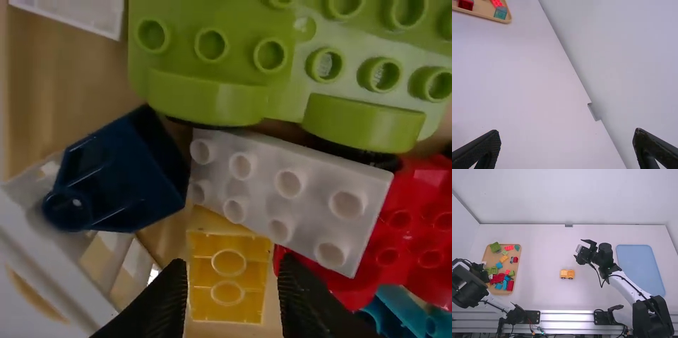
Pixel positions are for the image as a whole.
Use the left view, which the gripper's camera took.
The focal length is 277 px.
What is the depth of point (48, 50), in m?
0.10
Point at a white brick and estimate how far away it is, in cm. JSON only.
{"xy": [282, 187], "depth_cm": 8.2}
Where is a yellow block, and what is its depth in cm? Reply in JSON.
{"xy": [228, 278], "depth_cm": 10.4}
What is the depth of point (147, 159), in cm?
8.0
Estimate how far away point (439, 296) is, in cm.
10.6
